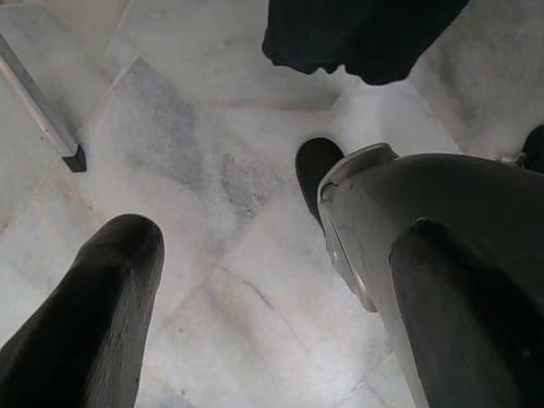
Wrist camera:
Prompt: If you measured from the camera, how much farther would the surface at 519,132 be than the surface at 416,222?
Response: 47.2 centimetres

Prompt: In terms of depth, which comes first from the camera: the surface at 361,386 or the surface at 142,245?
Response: the surface at 142,245

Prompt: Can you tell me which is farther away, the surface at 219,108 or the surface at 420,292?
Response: the surface at 219,108

